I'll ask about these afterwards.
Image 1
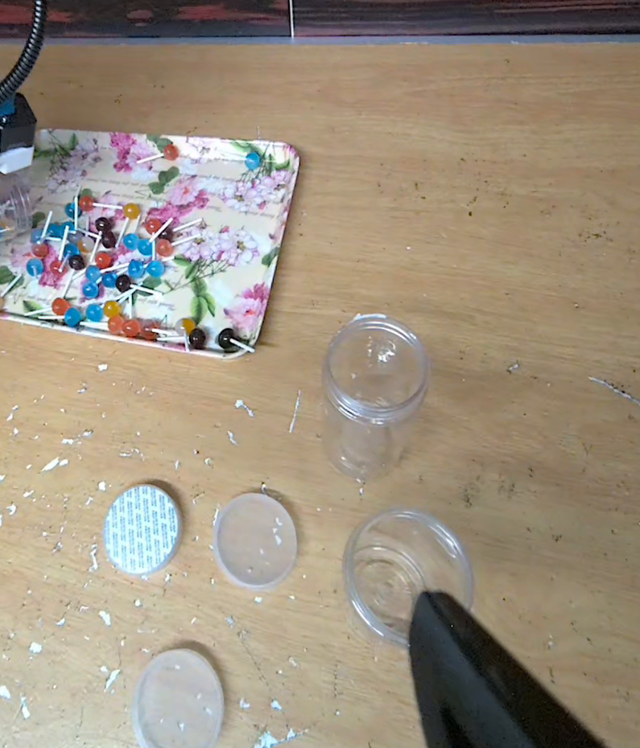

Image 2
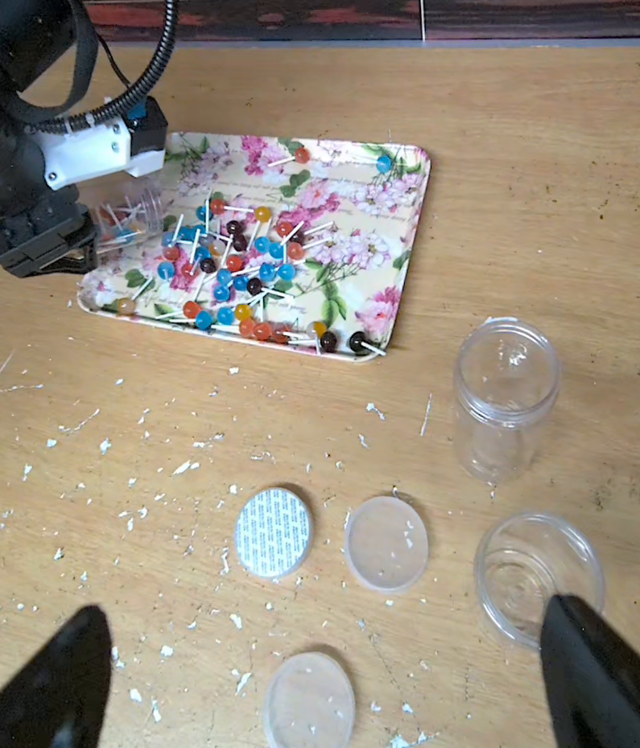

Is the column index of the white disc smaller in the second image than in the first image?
no
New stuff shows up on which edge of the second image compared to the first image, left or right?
left
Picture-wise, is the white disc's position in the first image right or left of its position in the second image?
left
